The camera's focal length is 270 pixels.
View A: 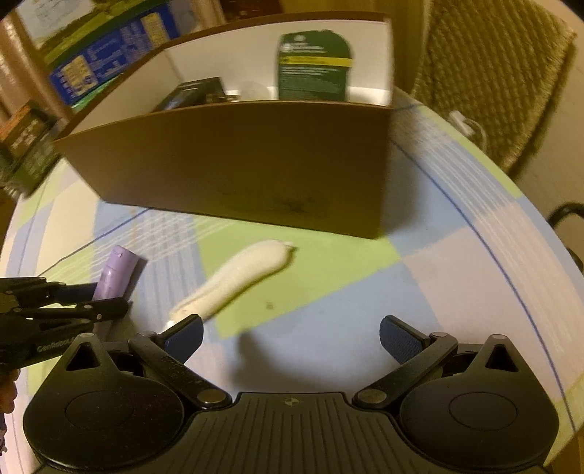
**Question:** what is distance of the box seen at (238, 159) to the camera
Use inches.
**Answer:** 7

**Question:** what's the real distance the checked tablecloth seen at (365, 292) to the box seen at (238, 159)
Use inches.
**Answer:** 5

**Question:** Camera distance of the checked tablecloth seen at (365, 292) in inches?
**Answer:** 7

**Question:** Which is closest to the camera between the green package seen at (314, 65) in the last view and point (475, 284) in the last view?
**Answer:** point (475, 284) in the last view

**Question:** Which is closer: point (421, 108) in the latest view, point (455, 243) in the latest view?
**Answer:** point (455, 243) in the latest view

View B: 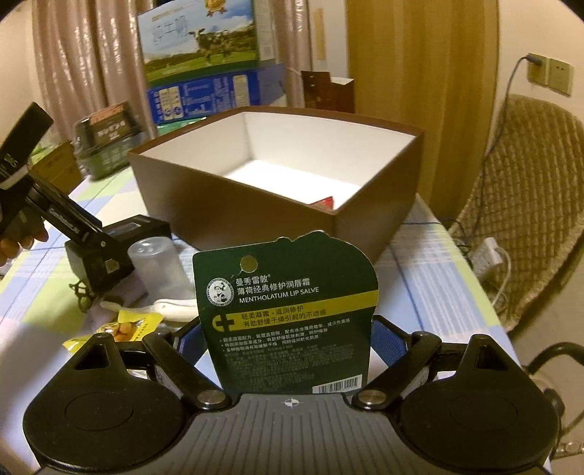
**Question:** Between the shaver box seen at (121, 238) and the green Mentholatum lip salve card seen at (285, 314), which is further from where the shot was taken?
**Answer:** shaver box

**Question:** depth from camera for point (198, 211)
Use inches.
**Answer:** 11

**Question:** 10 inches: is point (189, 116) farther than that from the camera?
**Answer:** Yes

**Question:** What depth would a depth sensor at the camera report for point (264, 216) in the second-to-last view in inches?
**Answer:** 9

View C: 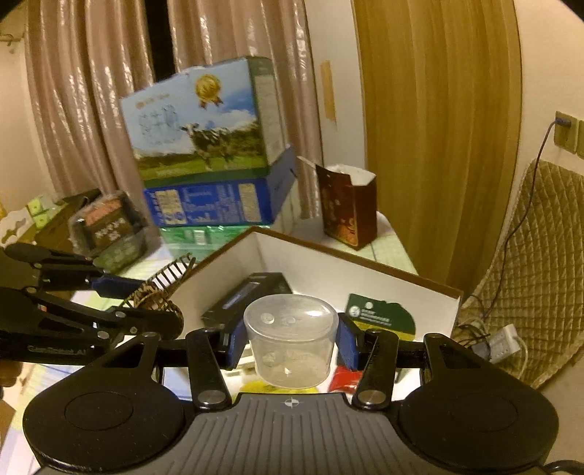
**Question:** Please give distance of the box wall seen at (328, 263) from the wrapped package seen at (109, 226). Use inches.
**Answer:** 20

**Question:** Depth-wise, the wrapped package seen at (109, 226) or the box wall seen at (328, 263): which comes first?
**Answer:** box wall

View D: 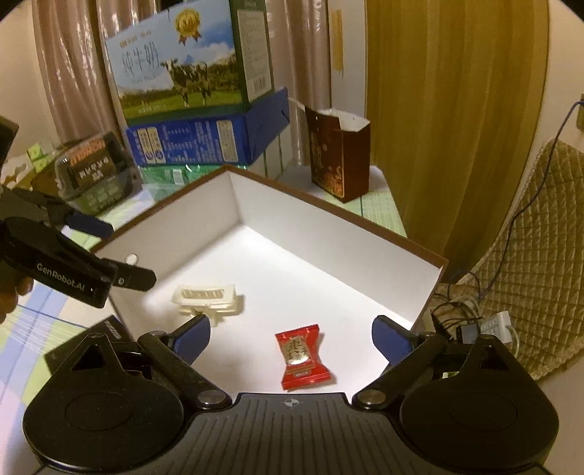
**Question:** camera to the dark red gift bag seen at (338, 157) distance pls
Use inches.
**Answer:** 17

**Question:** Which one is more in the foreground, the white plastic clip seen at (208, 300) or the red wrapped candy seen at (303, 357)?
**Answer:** red wrapped candy

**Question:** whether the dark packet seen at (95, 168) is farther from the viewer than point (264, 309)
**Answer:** Yes

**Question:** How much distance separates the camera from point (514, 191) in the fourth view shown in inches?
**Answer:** 23

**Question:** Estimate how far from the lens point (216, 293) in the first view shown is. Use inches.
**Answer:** 8

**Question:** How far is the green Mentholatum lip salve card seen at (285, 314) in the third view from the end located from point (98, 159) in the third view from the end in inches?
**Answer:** 27

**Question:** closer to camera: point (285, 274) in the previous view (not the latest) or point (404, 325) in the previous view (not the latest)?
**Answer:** point (404, 325) in the previous view (not the latest)

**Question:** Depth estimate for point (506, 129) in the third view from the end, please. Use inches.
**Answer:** 21

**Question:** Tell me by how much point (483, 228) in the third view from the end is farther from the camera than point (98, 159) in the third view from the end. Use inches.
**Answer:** 6

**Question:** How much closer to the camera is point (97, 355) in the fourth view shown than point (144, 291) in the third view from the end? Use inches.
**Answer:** 8

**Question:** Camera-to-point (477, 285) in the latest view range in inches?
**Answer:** 27

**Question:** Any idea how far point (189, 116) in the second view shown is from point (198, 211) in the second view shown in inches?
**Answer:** 15

